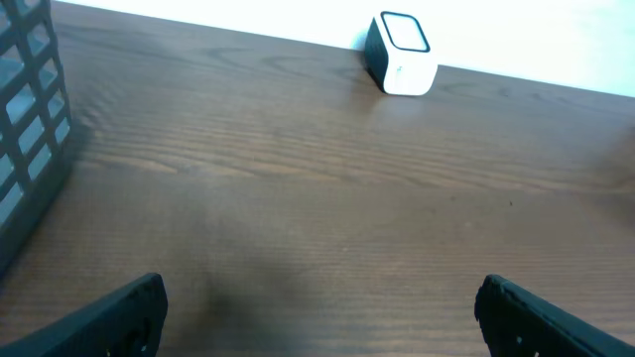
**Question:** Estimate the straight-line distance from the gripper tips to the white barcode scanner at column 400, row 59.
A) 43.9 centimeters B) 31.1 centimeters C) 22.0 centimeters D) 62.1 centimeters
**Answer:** A

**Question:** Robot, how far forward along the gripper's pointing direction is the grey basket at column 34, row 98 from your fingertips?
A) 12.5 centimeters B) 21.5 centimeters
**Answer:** A

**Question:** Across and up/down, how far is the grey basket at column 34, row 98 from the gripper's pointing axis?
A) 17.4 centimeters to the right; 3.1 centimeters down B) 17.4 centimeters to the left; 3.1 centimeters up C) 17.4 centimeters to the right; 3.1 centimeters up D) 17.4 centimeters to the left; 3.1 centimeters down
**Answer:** B

